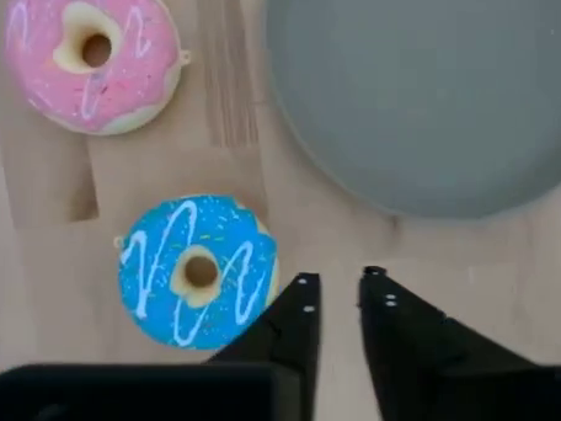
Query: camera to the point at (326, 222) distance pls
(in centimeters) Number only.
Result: 22.7
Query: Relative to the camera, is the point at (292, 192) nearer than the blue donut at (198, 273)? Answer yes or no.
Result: No.
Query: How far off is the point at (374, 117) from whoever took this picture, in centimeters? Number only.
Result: 21.8
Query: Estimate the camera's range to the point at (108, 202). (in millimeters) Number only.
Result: 224
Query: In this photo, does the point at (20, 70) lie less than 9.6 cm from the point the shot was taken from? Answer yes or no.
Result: No.
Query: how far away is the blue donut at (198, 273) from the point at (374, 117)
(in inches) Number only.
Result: 4.9
